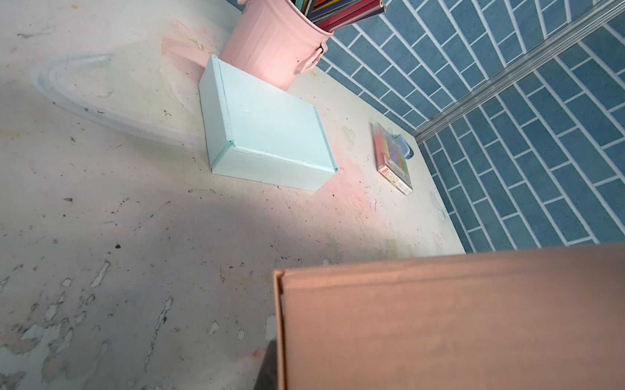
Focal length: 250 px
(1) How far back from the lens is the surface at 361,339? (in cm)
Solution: Around 6.4 cm.
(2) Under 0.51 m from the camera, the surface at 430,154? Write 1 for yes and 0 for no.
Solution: 0
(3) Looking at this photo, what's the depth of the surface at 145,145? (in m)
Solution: It's roughly 0.203 m from the lens.
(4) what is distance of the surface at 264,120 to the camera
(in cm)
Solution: It's about 26.4 cm away.
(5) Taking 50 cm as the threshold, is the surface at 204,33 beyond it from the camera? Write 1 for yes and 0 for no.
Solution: 0
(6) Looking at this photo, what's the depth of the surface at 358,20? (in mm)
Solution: Approximately 273 mm.
